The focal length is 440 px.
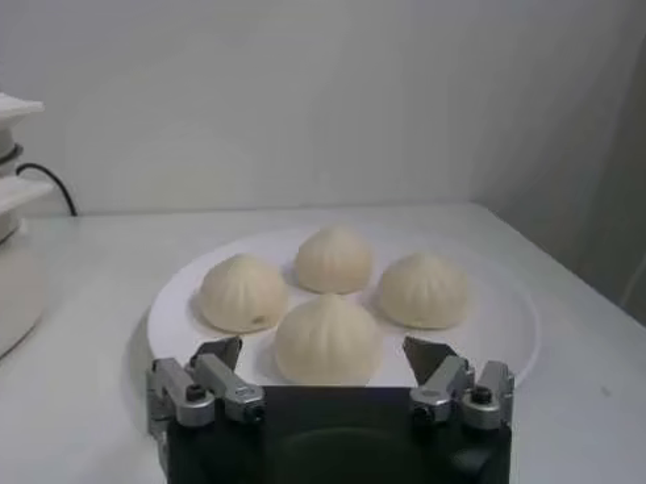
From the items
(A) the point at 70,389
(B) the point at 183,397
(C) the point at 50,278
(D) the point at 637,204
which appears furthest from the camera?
(D) the point at 637,204

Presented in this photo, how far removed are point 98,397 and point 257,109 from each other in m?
0.426

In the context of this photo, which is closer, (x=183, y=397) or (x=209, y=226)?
(x=183, y=397)

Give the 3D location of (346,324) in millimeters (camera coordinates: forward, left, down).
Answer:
(293, -15, 55)

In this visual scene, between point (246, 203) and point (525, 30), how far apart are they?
17.48 inches

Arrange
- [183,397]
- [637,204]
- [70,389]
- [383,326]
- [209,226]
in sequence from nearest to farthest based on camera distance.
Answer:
[183,397] < [70,389] < [383,326] < [209,226] < [637,204]

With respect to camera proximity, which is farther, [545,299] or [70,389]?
[545,299]

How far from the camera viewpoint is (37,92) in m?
0.578

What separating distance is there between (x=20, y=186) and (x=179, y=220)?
309 mm

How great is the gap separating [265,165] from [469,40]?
1.049 ft

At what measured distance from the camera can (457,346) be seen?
1.104 feet

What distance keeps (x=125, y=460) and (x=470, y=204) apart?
568 millimetres

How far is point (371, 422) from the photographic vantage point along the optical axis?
0.145 meters

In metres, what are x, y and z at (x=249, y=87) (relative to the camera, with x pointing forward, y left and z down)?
(0.589, 0.100, -0.209)

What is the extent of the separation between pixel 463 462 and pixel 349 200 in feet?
1.800

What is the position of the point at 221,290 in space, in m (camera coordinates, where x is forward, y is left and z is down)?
(0.347, 0.082, 0.039)

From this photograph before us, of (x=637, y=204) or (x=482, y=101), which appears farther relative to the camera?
(x=637, y=204)

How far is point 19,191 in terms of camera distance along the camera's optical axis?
0.987 ft

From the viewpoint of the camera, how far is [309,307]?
0.306 metres

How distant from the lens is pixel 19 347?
1.146ft

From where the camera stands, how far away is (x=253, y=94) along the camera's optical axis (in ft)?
1.943

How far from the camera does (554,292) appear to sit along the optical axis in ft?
1.402

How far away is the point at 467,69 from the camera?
0.597m
